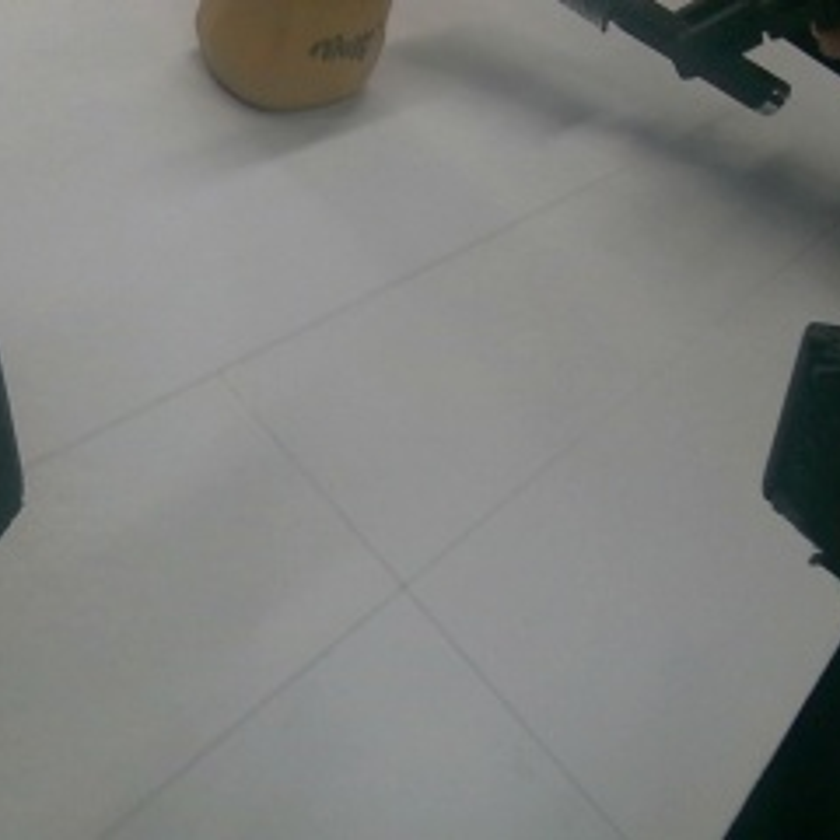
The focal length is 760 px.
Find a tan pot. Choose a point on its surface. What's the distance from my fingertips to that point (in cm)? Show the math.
Where the fingertips would meet: pixel (376, 387), depth ≈ 10.8 cm
Tan pot: pixel (288, 47), depth ≈ 31.6 cm
Forward = object depth - fingertip depth = 31.6 - 10.8 = 20.8 cm
Right of the fingertips ≈ -2.7 cm
Down from the fingertips ≈ -15.1 cm
Straight-line distance = √(forward² + right² + down²) = √(20.8² + (-2.7)² + (-15.1)²) = 25.8 cm
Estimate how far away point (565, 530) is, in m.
0.254
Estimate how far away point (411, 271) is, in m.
0.308
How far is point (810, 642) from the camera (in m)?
0.256
